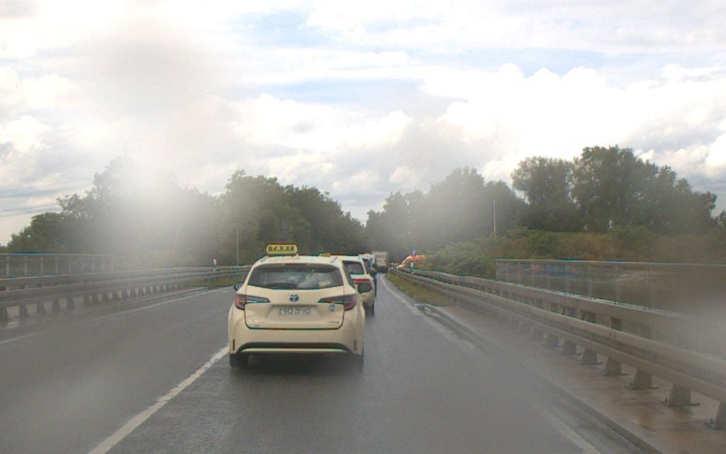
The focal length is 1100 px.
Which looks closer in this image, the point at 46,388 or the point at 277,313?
the point at 46,388

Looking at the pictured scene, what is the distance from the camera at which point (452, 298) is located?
3332 cm

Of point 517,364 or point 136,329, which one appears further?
point 136,329

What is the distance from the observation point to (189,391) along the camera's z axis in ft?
40.0

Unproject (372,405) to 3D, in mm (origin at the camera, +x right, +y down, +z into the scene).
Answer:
(96, 1696, 10922)

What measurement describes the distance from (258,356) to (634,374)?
4.51 meters

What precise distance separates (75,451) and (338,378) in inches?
207

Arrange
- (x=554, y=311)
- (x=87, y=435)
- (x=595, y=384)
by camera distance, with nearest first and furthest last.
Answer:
1. (x=87, y=435)
2. (x=595, y=384)
3. (x=554, y=311)

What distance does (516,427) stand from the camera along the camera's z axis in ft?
31.6

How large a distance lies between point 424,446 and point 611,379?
4531mm

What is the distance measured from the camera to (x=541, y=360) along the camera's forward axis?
1491 cm

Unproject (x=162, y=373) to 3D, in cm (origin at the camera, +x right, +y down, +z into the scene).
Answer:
(-251, 174, 1381)

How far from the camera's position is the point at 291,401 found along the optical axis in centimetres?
1108

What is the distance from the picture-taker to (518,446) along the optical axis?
8.61 m

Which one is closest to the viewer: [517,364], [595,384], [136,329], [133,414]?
[133,414]

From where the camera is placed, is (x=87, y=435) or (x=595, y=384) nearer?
(x=87, y=435)

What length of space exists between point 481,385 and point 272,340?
260cm

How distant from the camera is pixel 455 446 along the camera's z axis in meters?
8.68

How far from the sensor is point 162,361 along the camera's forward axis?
50.7ft

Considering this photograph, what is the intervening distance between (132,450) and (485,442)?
2.77 meters

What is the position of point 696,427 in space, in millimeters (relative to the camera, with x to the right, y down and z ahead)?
(2742, 1566, 9004)

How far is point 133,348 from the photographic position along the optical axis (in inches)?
684

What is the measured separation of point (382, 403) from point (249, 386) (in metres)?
2.03
